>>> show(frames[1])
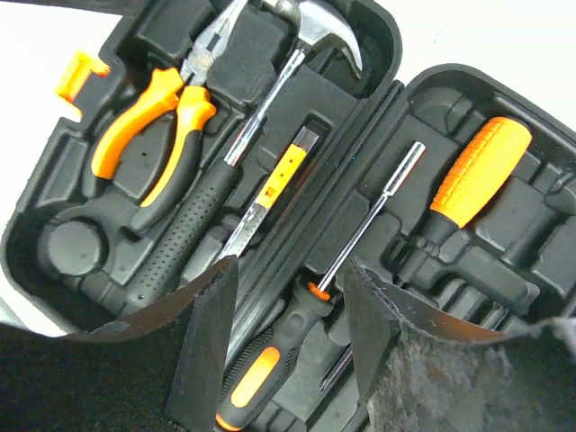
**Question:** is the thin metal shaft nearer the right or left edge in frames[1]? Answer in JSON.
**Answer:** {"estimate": "right"}

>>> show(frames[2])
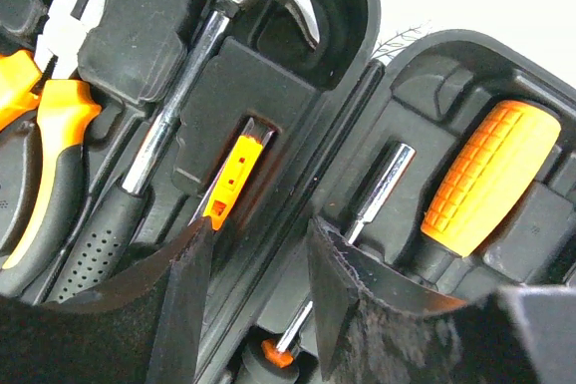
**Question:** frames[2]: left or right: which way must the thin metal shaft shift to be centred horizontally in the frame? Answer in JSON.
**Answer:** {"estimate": "left"}

